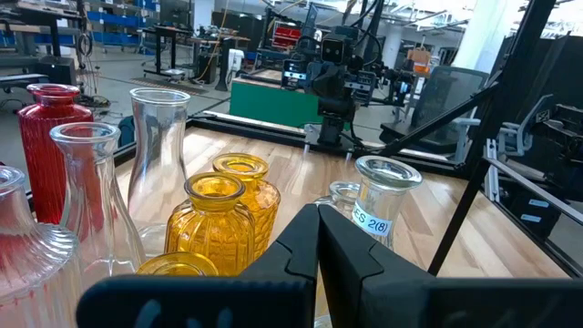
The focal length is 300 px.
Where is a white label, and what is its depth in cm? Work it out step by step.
Location: (373, 224)
Opposite edges: (353, 212), (388, 232)
Apparent size = sqrt((388 - 353)^2 + (232 - 212)^2) = 40 px
Actual size ≈ 2.1 cm
Depth = focal length * actual size / apparent size = 300 * 2.1 / 40 = 15.8 cm
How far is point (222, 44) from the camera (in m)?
4.765
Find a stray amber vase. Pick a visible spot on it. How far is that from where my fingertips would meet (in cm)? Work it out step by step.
Where the fingertips would meet: at (320, 218), depth ≈ 11.0 cm
Stray amber vase: at (243, 165), depth ≈ 24.3 cm
Forward = object depth - fingertip depth = 24.3 - 11.0 = 13.3 cm
Right of the fingertips ≈ -5.1 cm
Down from the fingertips ≈ -2.0 cm
Total distance = sqrt(forward^2 + right^2 + down^2) = sqrt(13.3^2 + (-5.1)^2 + (-2.0)^2) = 14.4 cm
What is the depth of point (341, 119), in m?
0.734
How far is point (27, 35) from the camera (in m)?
2.945
